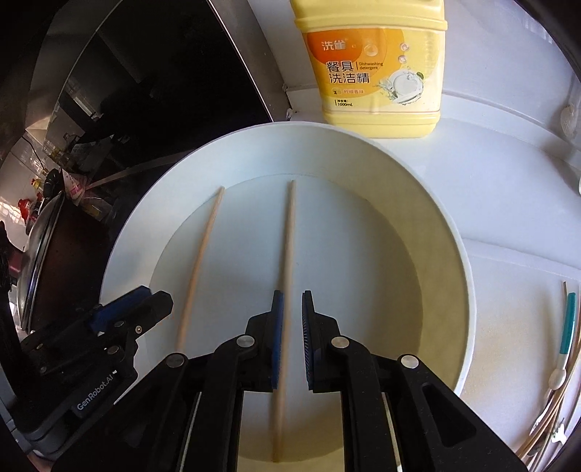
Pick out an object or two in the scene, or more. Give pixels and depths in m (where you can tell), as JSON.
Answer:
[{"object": "yellow detergent bottle", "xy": [373, 69], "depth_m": 0.143}, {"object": "teal-handled utensil", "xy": [567, 326]}, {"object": "lidded dark pot", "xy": [40, 250]}, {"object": "white round basin", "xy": [120, 247], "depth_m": 0.179}]

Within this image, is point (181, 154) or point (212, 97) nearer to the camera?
point (212, 97)

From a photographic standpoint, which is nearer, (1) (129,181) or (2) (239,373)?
(2) (239,373)

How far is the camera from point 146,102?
22.4 cm

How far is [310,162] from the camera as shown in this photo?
7.18 inches

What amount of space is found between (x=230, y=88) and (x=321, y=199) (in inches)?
6.85

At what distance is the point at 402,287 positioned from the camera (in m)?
0.14

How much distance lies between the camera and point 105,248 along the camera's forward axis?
20.2 cm

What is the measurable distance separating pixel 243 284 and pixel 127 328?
0.328 feet

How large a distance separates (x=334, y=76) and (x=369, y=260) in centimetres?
17.2

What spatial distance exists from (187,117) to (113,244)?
0.20m

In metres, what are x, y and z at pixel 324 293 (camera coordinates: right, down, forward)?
(0.023, 0.033, 0.157)

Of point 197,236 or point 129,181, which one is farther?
point 129,181

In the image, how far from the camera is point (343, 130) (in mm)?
138

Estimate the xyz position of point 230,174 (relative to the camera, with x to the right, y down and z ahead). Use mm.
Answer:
(-62, -74, 213)

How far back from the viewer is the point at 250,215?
0.666 feet

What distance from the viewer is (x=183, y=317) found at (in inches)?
7.20

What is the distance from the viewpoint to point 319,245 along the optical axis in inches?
6.80
